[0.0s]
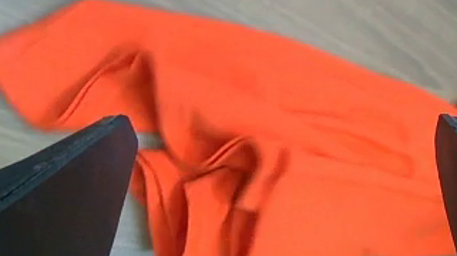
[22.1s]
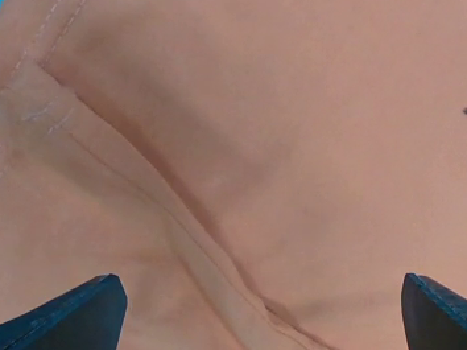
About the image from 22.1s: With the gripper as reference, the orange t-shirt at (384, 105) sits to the right.
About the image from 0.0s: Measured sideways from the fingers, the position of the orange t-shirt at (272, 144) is 0.5 in left.
